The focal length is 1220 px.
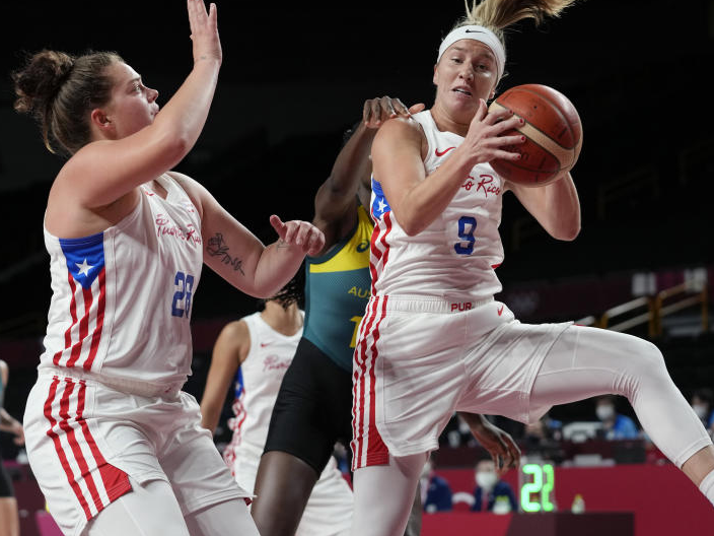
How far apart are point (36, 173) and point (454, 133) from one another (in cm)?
2395

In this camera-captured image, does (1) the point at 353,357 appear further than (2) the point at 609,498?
No

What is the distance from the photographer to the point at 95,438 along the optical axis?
336cm

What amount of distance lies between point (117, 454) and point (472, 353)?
128 centimetres

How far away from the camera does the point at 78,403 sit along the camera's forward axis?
340 centimetres

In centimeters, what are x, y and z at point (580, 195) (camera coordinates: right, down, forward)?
(440, -143, 2384)

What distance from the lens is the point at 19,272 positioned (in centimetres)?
2626

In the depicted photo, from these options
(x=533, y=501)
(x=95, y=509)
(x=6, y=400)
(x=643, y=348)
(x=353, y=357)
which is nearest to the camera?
(x=95, y=509)

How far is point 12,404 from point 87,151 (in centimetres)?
1720

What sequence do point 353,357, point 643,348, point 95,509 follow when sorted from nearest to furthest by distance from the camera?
1. point 95,509
2. point 643,348
3. point 353,357

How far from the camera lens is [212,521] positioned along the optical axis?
351 cm

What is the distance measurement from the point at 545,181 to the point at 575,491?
7.23m

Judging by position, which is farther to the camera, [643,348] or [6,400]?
[6,400]

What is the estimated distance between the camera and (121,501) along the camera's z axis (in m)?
3.28

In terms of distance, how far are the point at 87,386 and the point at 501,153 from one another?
53.8 inches

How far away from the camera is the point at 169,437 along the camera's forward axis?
3.55 m

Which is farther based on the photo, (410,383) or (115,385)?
(410,383)

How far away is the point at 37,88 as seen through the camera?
3642 mm

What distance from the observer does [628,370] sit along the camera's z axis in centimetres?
389

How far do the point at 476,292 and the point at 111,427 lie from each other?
135cm

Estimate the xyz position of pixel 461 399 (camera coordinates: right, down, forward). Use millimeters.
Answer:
(356, 446, 4135)

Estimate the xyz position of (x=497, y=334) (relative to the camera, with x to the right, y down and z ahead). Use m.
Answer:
(0.47, 0.22, 4.10)

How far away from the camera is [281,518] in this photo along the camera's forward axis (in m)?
4.77
